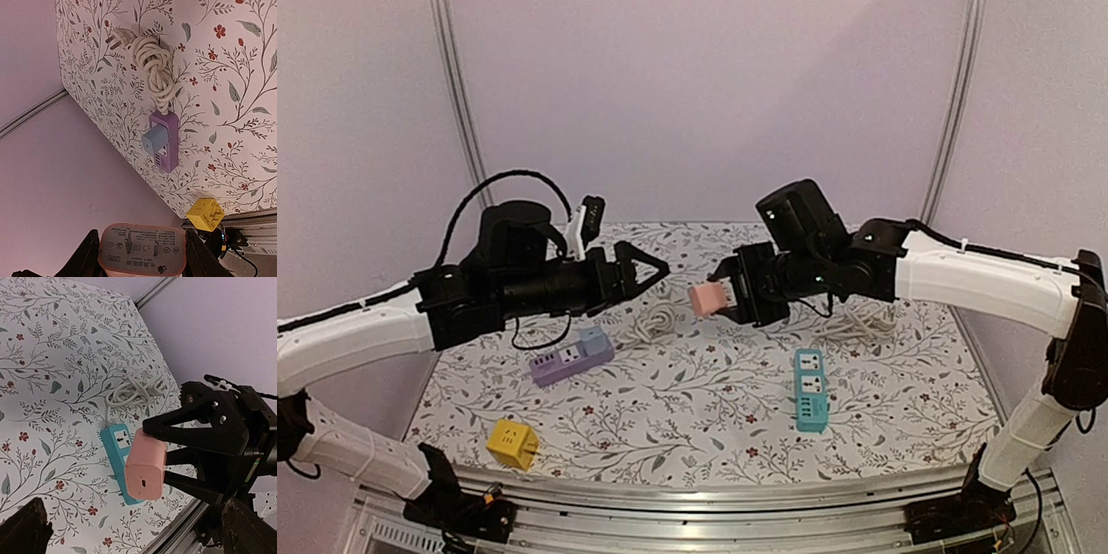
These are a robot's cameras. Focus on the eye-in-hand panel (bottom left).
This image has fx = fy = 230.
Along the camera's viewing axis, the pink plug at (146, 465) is 16 cm out.
